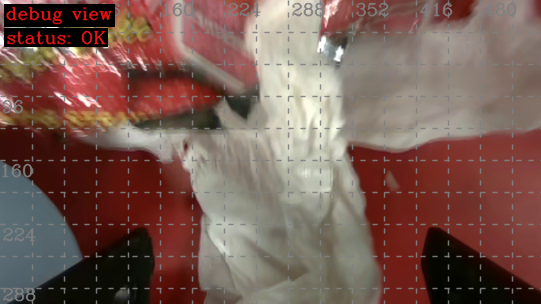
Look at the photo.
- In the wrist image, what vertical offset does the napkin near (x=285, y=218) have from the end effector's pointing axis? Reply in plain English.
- Go 0.3 cm up.
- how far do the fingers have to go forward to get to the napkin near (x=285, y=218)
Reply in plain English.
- The napkin near (x=285, y=218): 0.7 cm.
